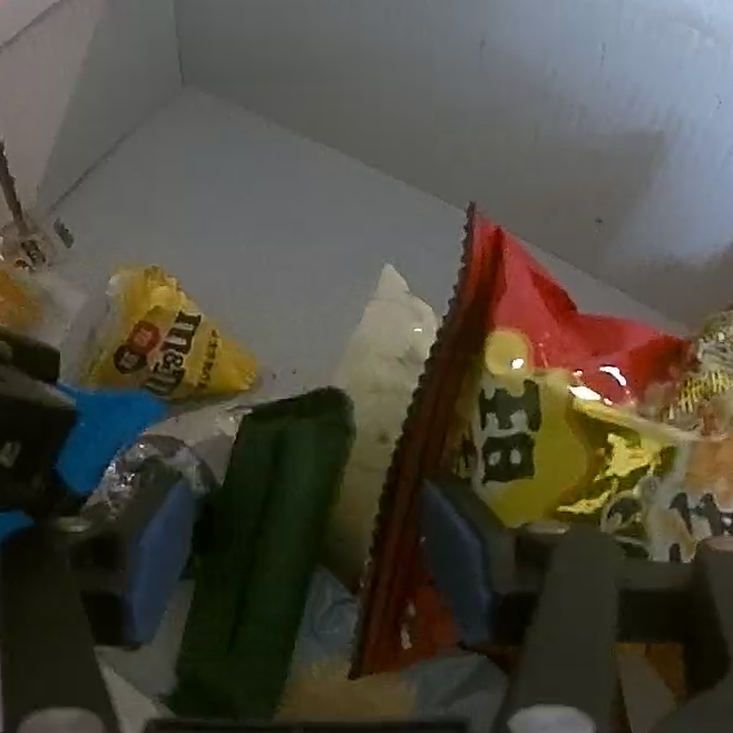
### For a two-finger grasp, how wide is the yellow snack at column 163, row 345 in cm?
Just about 3.1 cm.

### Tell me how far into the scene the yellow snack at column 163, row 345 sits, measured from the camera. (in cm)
Depth: 23.1 cm.

